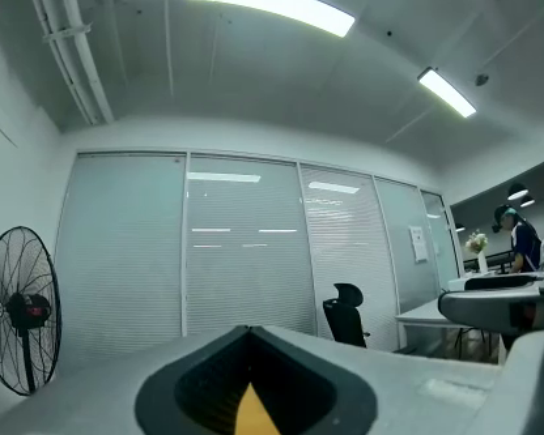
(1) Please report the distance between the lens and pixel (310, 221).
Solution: 1.79m.
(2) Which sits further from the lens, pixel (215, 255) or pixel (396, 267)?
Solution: Pixel (396, 267).
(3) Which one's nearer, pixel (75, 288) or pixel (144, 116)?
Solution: Pixel (75, 288).
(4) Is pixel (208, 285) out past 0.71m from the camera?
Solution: Yes.
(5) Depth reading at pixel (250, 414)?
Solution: 0.48m.
